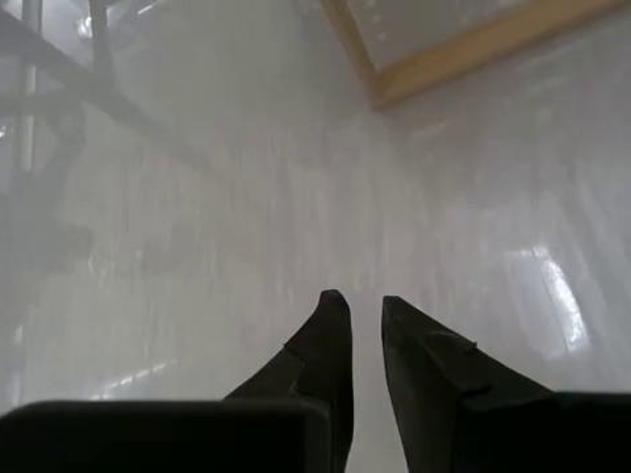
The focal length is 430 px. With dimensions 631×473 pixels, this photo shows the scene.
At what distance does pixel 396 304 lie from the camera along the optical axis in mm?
99

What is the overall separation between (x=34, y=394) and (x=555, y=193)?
33.6 cm

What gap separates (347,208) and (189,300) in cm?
11.1

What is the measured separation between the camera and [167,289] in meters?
0.27

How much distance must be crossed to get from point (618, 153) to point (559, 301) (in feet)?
0.25

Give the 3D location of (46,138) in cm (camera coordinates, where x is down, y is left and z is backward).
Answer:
(-8.3, 22.7, -36.2)

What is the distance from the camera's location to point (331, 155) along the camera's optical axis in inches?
9.81

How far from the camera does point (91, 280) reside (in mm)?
293

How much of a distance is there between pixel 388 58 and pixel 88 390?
0.901 ft

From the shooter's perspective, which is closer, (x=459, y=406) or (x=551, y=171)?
(x=459, y=406)

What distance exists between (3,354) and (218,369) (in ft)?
0.60

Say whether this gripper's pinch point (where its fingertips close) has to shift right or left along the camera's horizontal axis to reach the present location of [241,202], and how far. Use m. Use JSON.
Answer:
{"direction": "left", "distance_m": 0.059}

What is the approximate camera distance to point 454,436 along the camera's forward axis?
6.0cm

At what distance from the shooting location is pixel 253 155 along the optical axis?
272mm

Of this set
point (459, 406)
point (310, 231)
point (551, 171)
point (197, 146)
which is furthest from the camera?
point (197, 146)

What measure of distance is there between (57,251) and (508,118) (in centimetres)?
31.5

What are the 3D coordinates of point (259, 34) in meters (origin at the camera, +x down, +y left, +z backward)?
(-0.143, 0.040, -0.302)

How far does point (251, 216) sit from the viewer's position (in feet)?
0.85

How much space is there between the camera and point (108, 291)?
0.933 feet

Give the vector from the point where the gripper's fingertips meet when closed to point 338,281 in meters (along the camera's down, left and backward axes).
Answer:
(0.005, 0.001, -0.116)

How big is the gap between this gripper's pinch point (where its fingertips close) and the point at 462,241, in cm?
11.5

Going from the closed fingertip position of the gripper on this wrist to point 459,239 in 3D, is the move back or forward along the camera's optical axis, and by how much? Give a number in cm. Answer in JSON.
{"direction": "forward", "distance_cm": 9.8}

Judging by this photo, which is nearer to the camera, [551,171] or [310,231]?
[551,171]

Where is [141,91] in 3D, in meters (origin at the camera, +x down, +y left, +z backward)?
(-0.113, 0.136, -0.333)

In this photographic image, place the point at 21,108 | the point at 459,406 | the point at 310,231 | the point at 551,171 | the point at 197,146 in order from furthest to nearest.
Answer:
the point at 21,108
the point at 197,146
the point at 310,231
the point at 551,171
the point at 459,406

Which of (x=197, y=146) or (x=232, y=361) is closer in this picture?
(x=232, y=361)

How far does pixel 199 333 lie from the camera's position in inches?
9.77
